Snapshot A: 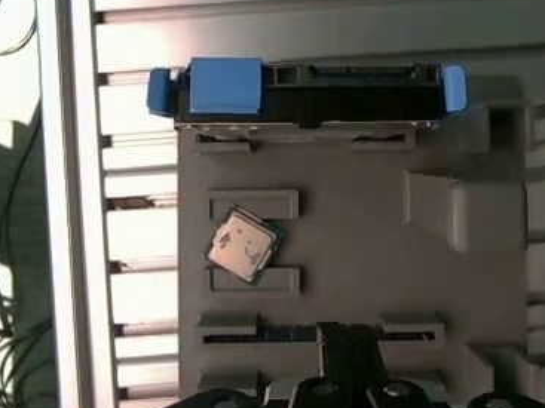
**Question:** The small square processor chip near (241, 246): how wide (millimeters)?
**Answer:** 38

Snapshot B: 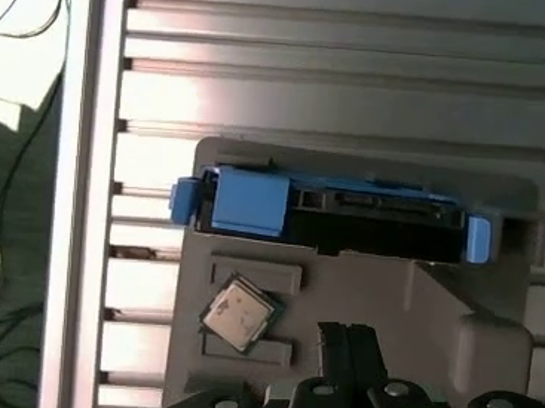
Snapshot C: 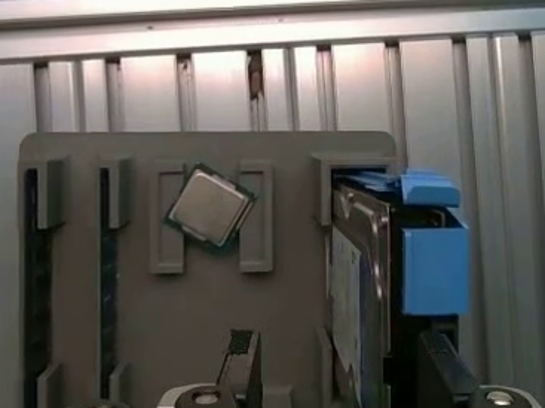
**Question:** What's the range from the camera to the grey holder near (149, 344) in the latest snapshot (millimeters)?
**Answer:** 318

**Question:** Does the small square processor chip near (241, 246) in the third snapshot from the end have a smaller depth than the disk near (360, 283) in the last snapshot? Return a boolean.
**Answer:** False

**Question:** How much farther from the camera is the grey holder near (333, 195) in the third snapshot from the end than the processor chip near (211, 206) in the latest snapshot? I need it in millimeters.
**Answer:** 55

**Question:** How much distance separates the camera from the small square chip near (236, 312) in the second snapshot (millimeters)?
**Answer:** 351

